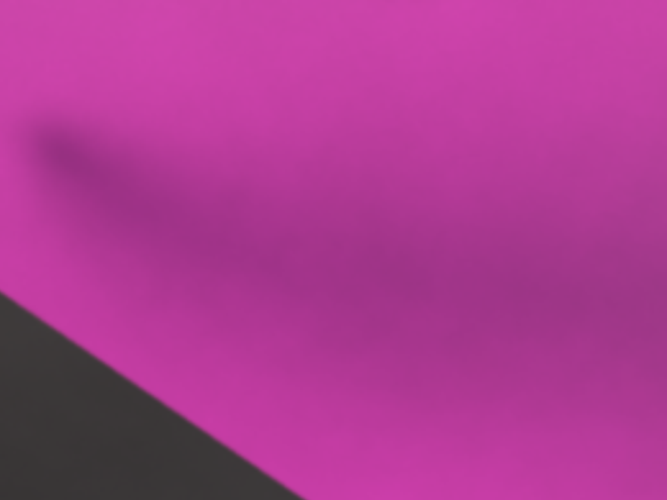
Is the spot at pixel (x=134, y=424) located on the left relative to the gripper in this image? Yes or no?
Yes.
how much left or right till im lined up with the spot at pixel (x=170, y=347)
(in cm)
3.1 centimetres to the left.
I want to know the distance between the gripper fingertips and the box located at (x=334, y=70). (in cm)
2.6 centimetres.
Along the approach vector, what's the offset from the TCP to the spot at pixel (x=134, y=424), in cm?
4.7 centimetres.
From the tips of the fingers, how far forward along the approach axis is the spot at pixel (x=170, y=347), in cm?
2.4 centimetres.
